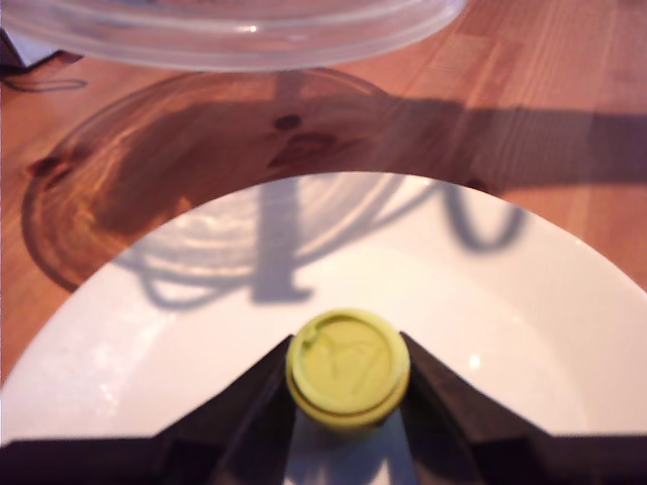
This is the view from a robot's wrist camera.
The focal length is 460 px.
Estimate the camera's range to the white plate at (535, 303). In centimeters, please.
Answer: Around 15.4 centimeters
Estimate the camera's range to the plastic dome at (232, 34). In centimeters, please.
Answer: Around 12.0 centimeters
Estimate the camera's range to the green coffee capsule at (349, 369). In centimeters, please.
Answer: Around 10.8 centimeters
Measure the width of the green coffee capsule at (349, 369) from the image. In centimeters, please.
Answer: Around 3.0 centimeters
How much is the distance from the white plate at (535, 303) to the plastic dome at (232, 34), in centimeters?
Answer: Around 12.5 centimeters
